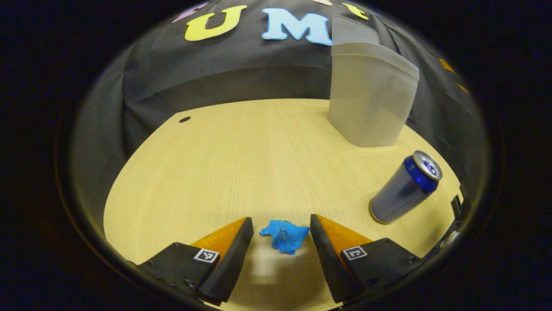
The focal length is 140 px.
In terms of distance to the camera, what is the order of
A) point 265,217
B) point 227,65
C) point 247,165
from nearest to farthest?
point 265,217 < point 247,165 < point 227,65

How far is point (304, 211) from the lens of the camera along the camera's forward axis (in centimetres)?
18.4

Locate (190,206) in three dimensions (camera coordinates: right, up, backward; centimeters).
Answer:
(-14.0, -8.8, -18.5)

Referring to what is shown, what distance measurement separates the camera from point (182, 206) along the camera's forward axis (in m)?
0.183

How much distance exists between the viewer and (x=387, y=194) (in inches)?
5.35

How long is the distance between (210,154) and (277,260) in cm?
27.0

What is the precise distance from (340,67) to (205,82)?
619 mm

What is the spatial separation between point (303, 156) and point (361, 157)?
141mm

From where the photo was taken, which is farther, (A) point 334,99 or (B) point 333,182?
(A) point 334,99

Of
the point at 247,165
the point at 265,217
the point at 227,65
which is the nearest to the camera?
the point at 265,217

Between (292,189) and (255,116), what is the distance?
339 mm

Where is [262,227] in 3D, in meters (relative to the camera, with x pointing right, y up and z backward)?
(-0.017, -0.103, -0.164)

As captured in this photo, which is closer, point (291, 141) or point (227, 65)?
point (291, 141)

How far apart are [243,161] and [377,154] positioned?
0.328 metres

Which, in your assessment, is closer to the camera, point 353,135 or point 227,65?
point 353,135

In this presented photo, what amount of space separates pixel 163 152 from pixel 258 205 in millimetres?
338

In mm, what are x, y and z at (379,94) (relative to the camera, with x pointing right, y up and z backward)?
(216, 153, -194)

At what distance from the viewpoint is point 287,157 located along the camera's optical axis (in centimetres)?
27.9

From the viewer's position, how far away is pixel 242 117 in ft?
1.492

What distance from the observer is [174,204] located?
18.2 centimetres

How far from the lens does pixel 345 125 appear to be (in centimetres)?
32.9

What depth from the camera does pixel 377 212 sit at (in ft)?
0.488

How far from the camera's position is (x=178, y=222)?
6.21 inches
